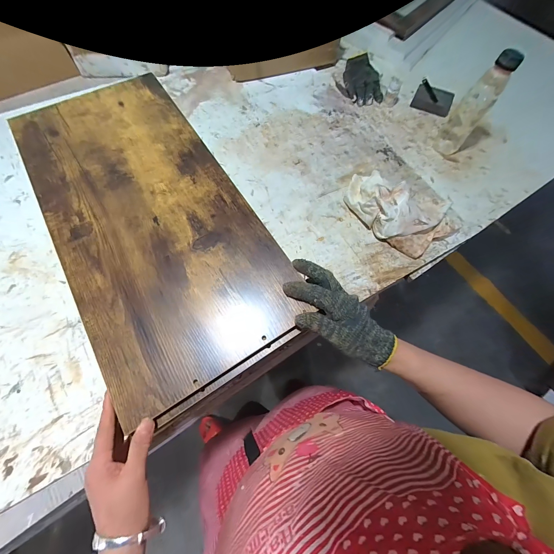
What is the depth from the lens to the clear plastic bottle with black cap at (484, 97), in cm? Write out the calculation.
Edge pixels: (516, 49), (438, 152)
Real size across the line of sight: about 28.8 cm
Size in pixels = sqrt((516 - 438)^2 + (152 - 49)^2) = 129 px
Focal length: about 260 px
Depth = focal length * real size / size in pixels = 260 * 28.8 / 129 = 58.0 cm
